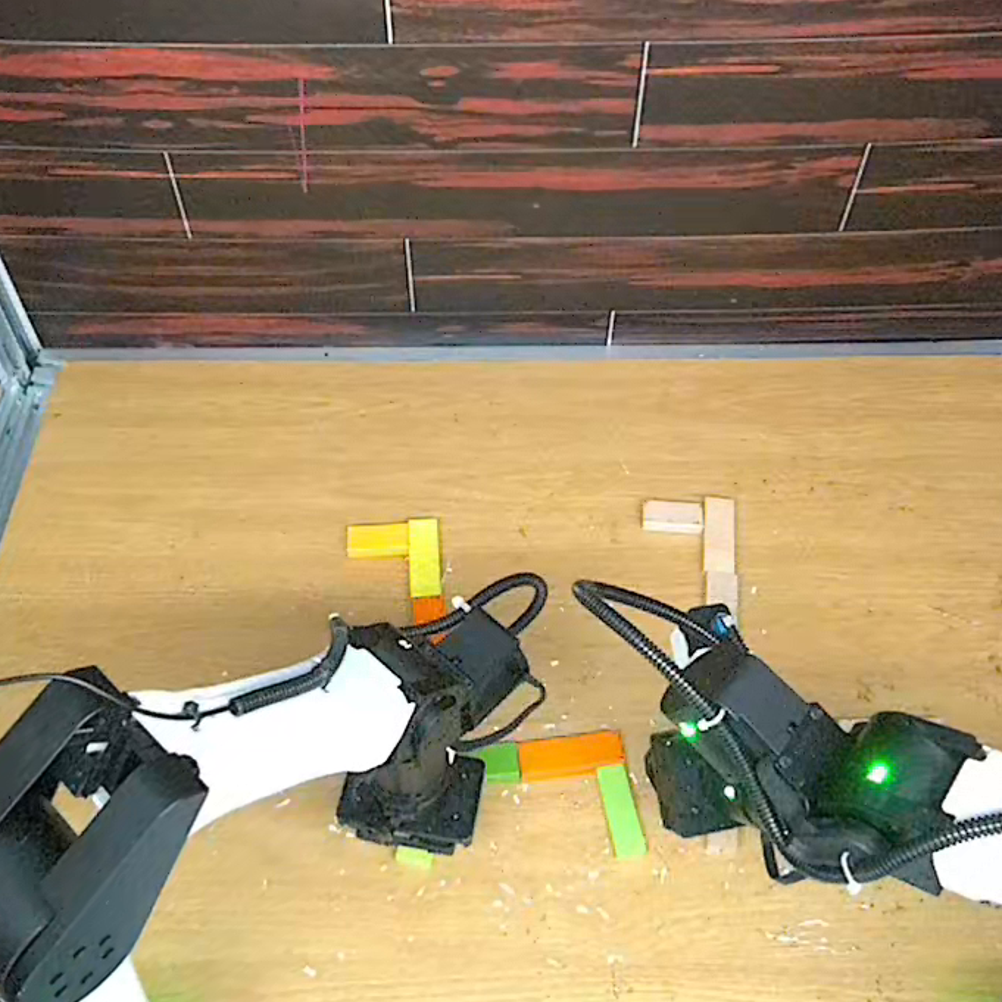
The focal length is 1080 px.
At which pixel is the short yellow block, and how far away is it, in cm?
(365, 543), 104.0 cm
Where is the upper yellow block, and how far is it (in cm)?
(423, 581), 101.8 cm
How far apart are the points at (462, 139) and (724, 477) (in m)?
0.43
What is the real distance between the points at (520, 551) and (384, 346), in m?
0.31
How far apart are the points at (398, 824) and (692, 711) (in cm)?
25.7
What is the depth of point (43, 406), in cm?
121.1
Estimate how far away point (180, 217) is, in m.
1.09
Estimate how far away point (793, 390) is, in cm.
118.1
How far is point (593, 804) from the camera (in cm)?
88.7
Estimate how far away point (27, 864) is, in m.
0.47
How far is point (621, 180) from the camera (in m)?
1.06
